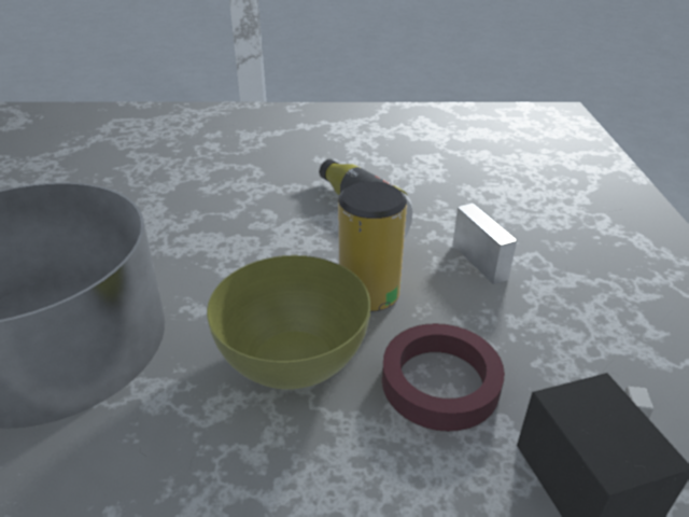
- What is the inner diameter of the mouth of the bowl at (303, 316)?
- 138 mm.
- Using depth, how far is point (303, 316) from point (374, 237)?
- 108 mm.
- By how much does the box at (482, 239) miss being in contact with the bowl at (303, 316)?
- 171 mm.
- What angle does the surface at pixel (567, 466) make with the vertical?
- 0°.
